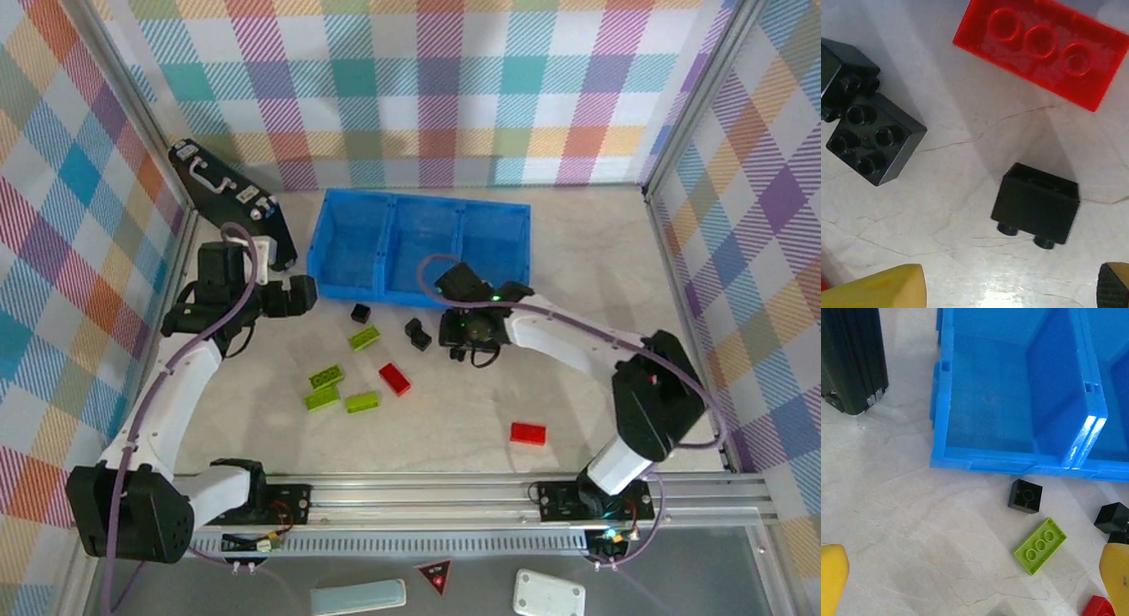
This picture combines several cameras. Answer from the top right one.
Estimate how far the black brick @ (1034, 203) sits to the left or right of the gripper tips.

Right: 0.9 centimetres

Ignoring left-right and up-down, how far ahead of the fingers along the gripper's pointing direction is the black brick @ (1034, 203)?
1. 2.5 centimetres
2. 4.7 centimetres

2

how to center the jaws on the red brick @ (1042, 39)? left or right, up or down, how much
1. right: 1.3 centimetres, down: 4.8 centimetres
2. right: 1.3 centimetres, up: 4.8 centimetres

2

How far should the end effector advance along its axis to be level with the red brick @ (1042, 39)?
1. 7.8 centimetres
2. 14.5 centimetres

1

